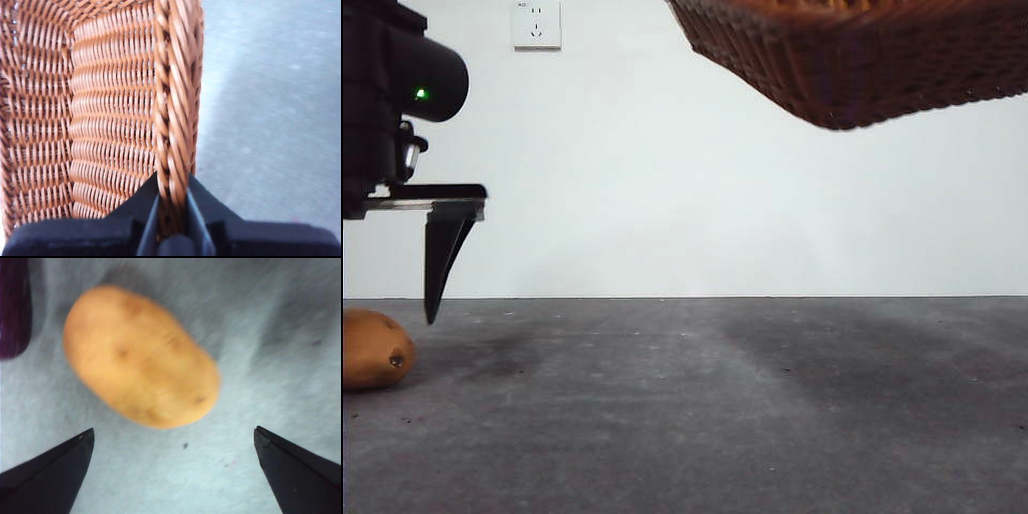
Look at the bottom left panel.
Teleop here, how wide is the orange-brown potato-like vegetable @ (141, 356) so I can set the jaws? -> Looks like 6.1 cm.
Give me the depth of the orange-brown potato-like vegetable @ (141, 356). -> It's 12.2 cm away.
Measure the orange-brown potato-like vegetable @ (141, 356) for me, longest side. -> I'd put the orange-brown potato-like vegetable @ (141, 356) at 9.4 cm.
